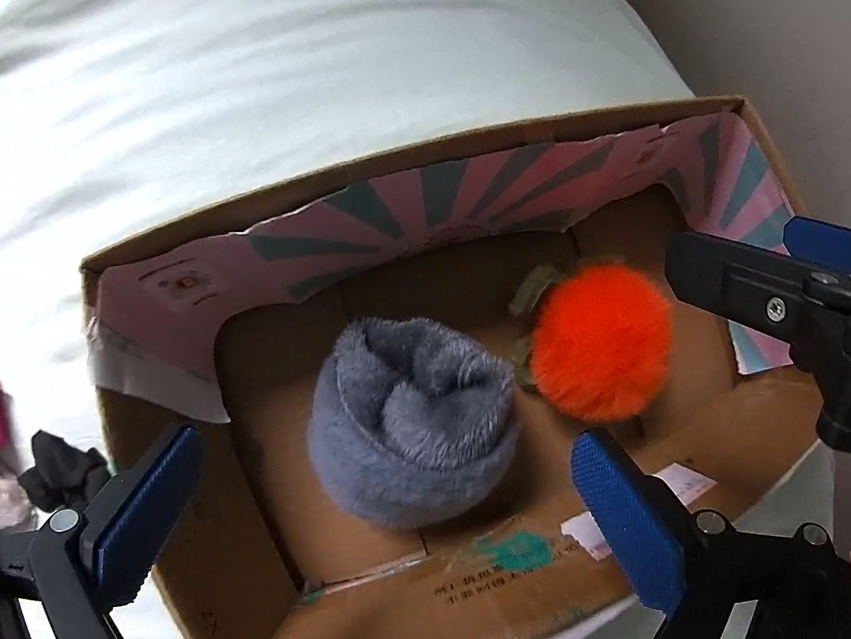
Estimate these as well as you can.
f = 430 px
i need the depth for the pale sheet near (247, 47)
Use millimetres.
241
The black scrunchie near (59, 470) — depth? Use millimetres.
172
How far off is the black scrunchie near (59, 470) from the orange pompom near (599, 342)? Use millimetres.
269
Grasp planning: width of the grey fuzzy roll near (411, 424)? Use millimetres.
76
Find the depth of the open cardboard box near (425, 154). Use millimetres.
129
